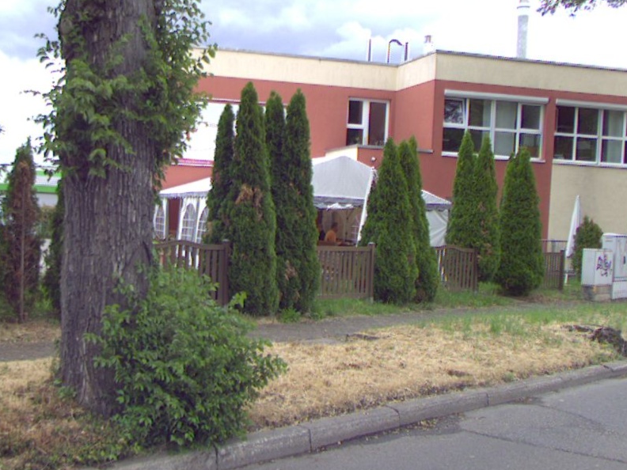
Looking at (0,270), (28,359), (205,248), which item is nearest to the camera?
(28,359)

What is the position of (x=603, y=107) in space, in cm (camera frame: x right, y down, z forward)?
(952, -415, 2881)

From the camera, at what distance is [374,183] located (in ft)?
51.3

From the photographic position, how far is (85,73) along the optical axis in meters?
4.84

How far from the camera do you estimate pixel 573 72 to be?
1108 inches

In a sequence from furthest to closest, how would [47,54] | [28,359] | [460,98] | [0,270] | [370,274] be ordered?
1. [460,98]
2. [370,274]
3. [0,270]
4. [28,359]
5. [47,54]

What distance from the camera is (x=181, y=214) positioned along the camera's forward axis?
1010 inches

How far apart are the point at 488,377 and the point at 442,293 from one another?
8.27 metres

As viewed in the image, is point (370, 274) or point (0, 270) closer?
point (0, 270)

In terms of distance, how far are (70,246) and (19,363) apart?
1.91 meters

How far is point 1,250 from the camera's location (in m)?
9.54

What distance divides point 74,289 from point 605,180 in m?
26.2

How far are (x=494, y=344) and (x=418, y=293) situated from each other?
5795 mm

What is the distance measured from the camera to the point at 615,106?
96.0 feet

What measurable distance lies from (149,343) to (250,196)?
24.1 feet

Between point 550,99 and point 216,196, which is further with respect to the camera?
point 550,99

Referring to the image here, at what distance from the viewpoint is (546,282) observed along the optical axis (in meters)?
19.5

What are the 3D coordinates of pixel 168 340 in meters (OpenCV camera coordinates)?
(-0.96, 0.68, 5.15)

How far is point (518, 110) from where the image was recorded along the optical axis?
91.3 feet

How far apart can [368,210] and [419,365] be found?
25.7 ft

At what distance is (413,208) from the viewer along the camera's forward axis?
15.9 meters

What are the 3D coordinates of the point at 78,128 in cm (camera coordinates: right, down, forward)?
(-149, -66, 485)

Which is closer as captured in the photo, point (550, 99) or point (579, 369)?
point (579, 369)
